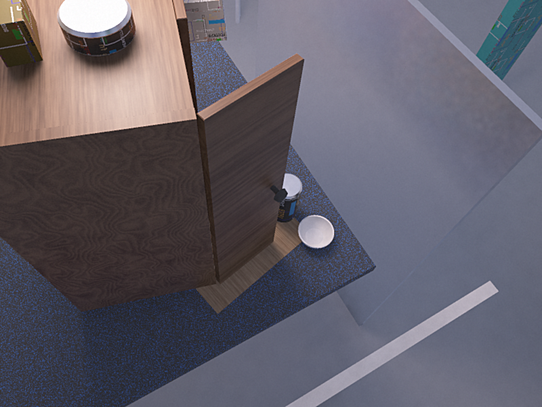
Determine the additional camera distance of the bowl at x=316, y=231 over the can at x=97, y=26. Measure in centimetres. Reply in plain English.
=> The bowl at x=316, y=231 is farther by 54.5 cm.
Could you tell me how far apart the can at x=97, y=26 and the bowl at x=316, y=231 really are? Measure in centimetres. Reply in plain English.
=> Around 68.1 cm, point to point.
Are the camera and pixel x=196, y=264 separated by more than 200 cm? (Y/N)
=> N.
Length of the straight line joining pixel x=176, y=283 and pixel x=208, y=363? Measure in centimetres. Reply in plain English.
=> Around 99.4 cm.
